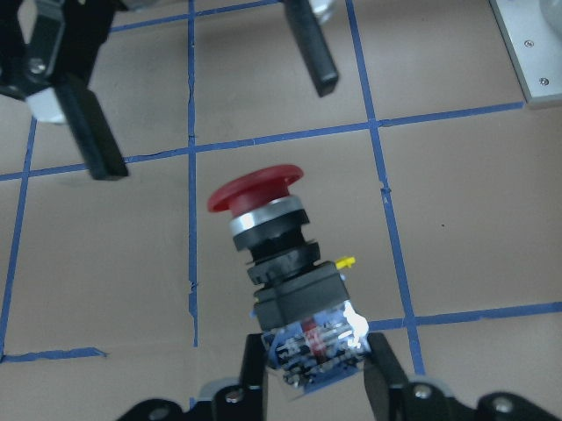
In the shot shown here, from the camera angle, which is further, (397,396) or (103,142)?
(103,142)

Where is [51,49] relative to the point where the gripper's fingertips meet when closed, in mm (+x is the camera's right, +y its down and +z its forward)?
(-107, -124, 4)

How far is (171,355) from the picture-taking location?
451mm

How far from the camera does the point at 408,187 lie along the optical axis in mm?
486

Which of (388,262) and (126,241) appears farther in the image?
(126,241)

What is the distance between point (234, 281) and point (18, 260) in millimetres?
283

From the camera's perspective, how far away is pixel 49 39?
0.163m

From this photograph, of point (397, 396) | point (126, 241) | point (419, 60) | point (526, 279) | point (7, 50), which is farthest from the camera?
point (419, 60)

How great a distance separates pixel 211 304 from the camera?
18.31 inches

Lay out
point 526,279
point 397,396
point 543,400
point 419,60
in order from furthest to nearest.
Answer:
point 419,60
point 526,279
point 543,400
point 397,396

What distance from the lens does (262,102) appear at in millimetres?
553

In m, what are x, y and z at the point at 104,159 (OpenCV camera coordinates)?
(-0.091, -0.026, 0.205)

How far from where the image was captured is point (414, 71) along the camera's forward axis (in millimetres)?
540

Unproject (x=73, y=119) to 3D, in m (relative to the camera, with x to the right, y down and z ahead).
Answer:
(-0.096, -0.041, 0.184)

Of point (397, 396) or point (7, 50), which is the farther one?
point (7, 50)

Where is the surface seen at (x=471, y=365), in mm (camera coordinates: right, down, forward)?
(189, 158, 412)

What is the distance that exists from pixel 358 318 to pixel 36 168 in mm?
565

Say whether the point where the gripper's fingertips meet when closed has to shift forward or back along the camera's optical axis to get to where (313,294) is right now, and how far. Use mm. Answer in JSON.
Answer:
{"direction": "back", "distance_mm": 24}

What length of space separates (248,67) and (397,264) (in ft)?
1.111

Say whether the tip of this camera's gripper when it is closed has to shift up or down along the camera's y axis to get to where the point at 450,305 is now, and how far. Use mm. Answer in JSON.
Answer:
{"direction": "down", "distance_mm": 44}

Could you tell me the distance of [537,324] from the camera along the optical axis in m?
0.417

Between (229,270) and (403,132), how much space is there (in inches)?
10.85

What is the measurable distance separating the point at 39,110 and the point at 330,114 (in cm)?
40.0

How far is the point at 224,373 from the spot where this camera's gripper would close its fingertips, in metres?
0.311

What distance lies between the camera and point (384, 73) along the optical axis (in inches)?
21.47

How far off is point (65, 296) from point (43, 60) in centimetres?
40.1

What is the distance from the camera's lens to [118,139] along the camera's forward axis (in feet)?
1.838
